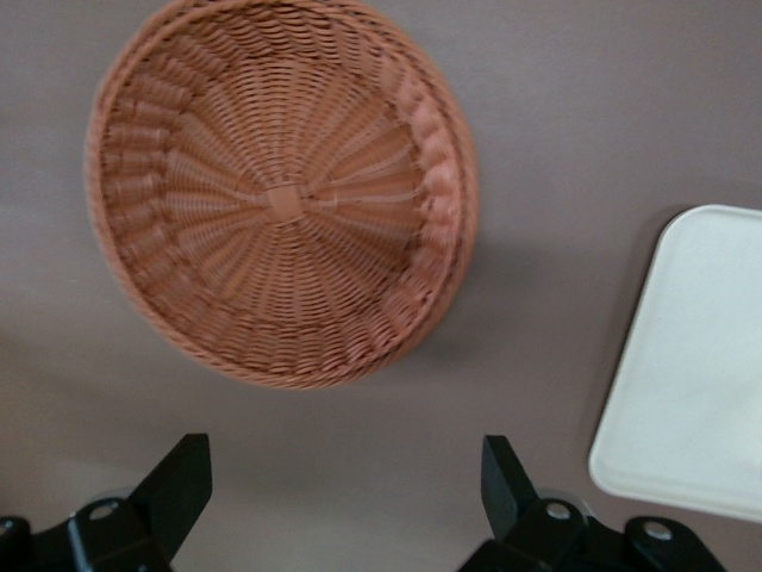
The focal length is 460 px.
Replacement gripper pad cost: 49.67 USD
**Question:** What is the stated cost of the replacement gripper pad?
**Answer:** 49.67 USD

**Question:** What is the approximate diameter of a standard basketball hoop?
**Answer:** About 46 centimetres (18 inches)

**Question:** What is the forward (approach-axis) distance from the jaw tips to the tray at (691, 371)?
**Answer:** Roughly 0.223 m.

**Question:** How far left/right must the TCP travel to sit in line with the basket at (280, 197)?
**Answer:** For the basket at (280, 197): 0.071 m left.

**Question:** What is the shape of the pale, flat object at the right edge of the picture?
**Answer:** It appears to be rectangular with rounded corners.

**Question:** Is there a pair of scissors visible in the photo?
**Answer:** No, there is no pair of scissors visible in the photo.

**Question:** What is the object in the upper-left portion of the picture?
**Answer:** It is a woven basket.

